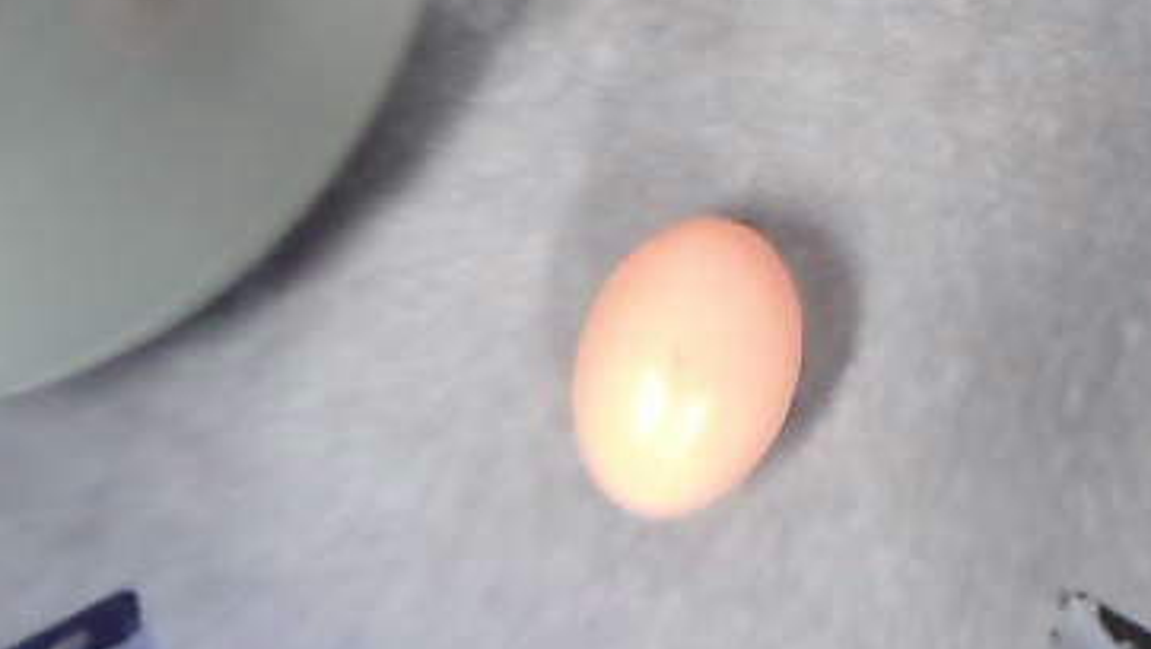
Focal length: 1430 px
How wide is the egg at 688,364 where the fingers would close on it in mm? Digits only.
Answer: 43
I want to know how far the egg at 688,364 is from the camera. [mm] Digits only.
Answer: 267
